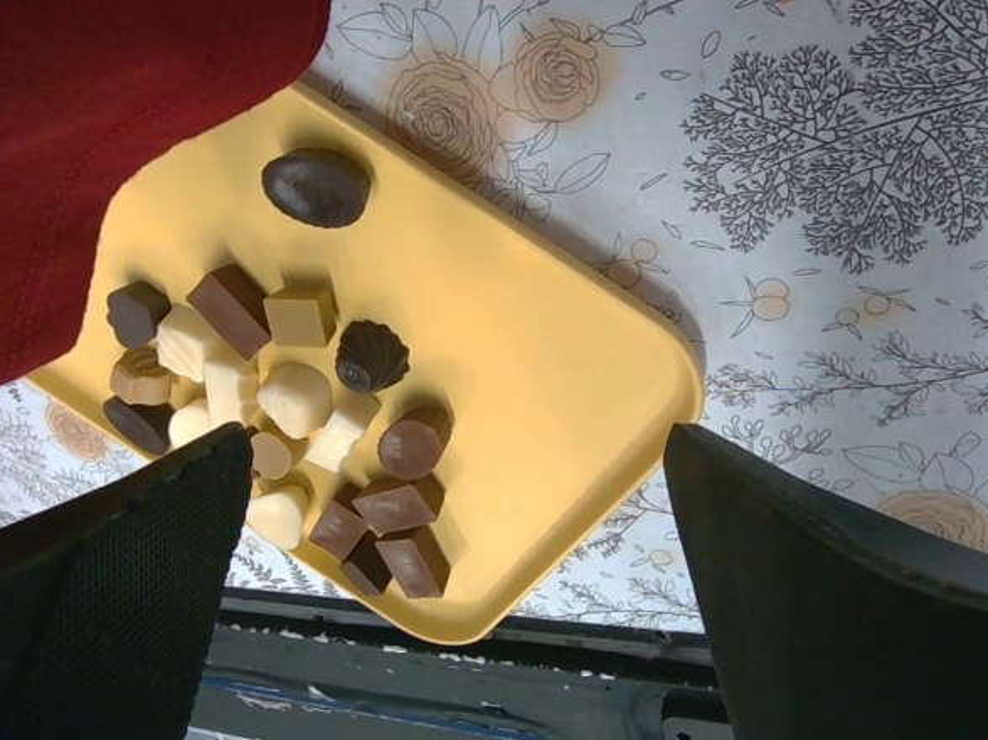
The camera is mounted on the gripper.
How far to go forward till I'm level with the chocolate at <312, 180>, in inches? 4.5 in
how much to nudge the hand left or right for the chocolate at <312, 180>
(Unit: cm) left: 5.0 cm
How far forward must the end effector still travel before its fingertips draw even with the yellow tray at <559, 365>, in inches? 3.3 in
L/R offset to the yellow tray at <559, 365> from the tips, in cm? right: 3.5 cm
